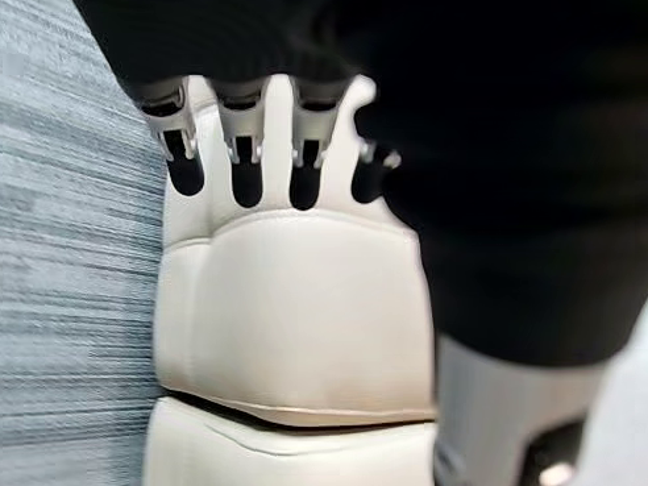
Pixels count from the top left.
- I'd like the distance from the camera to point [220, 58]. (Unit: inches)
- 3.2 in
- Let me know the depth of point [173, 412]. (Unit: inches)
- 21.8 in
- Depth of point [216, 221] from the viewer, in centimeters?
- 50.8 cm
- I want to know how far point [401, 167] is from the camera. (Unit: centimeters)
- 7.1 cm
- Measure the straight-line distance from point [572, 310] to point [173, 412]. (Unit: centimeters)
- 59.3 cm
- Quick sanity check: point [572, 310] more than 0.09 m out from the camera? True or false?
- False
